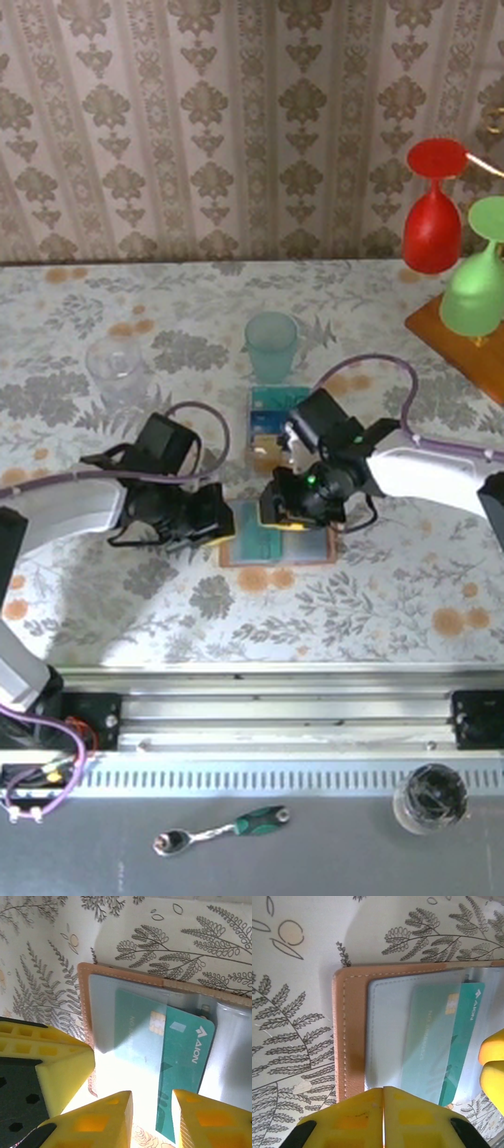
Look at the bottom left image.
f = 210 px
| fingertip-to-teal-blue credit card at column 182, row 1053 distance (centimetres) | 2.5 |
